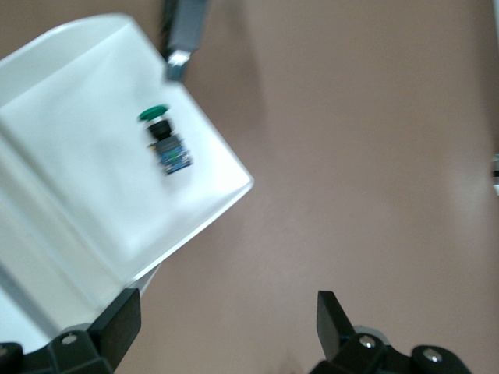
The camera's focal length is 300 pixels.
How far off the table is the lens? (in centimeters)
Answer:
46.4 cm
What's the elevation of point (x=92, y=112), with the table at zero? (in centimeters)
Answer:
6.7 cm
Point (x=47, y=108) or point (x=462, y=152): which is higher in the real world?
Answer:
point (x=47, y=108)
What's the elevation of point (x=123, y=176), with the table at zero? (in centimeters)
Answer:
6.5 cm
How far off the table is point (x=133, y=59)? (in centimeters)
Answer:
6.7 cm
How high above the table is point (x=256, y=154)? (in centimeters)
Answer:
0.0 cm
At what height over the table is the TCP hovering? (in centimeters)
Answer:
30.1 cm
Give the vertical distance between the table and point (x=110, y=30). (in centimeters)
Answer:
8.0 cm
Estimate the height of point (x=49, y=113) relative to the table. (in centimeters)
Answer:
6.9 cm
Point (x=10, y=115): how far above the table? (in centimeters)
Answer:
7.0 cm
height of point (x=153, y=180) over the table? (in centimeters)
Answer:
6.4 cm
